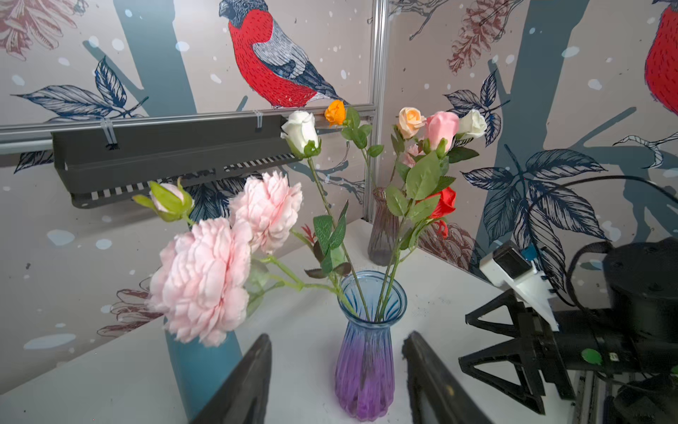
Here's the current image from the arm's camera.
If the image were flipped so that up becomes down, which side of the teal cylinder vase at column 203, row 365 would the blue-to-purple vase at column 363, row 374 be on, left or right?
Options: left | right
right
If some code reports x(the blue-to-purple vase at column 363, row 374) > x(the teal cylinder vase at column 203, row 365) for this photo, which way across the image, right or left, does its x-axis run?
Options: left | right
right
